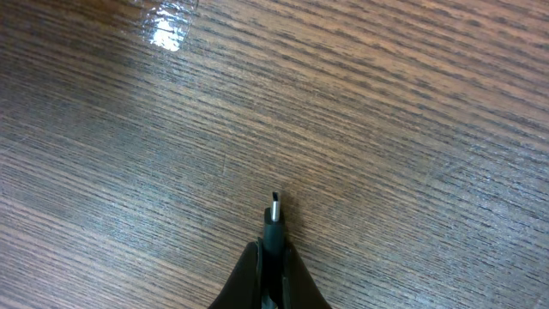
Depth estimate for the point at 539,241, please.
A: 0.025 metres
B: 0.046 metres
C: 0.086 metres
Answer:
C: 0.086 metres
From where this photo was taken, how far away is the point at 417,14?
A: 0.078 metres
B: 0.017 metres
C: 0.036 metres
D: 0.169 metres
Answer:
A: 0.078 metres
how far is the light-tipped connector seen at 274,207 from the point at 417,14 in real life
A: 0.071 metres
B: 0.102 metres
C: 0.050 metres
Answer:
A: 0.071 metres
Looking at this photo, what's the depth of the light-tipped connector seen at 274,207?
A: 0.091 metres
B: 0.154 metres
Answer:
A: 0.091 metres
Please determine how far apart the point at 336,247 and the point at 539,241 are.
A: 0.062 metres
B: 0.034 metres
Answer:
A: 0.062 metres
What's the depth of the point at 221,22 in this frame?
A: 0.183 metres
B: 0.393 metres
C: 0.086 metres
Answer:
C: 0.086 metres
